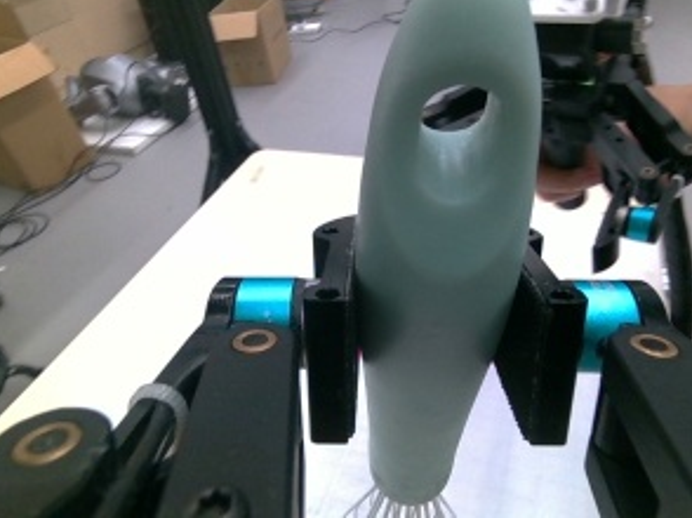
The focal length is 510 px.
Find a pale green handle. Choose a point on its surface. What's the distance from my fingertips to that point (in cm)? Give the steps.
Where the fingertips would meet: pixel (418, 264), depth ≈ 11.2 cm
Pale green handle: pixel (446, 180), depth ≈ 8.0 cm
Ahead = object depth − fingertip depth = 8.0 − 11.2 = -3.2 cm
Right of the fingertips ≈ 0.1 cm
Down from the fingertips ≈ -1.5 cm
Straight-line distance = √(ahead² + right² + down²) = √((-3.2)² + 0.1² + (-1.5)²) = 3.5 cm
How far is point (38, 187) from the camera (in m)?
2.003
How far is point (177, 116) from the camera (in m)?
2.333
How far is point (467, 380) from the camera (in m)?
0.105
